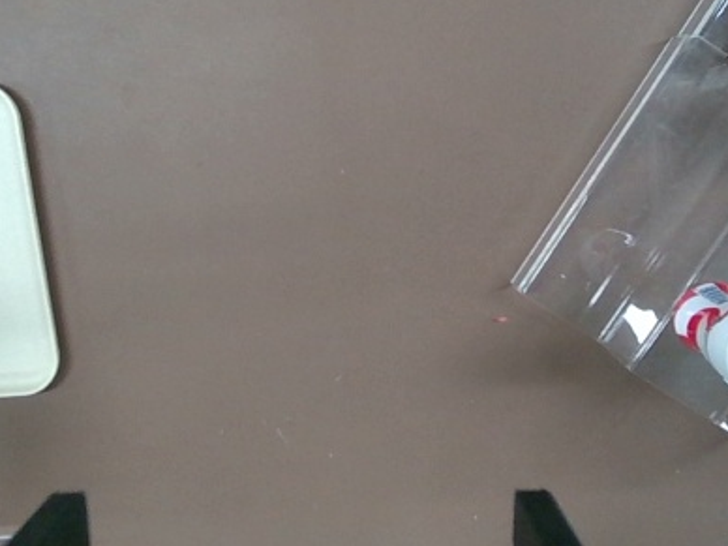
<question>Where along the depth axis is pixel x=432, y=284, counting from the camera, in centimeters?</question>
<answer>60.1 cm</answer>
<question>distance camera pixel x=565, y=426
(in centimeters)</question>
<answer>62.2 cm</answer>
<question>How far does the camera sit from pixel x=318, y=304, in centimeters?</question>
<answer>61.0 cm</answer>
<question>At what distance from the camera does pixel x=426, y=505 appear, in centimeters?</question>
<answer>64.4 cm</answer>
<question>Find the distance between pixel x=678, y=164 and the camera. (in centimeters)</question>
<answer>56.9 cm</answer>
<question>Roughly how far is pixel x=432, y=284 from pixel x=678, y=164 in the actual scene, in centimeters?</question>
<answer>20.8 cm</answer>
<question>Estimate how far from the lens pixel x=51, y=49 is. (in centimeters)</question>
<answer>57.7 cm</answer>
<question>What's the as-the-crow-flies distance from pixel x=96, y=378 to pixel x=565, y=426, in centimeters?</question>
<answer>39.5 cm</answer>
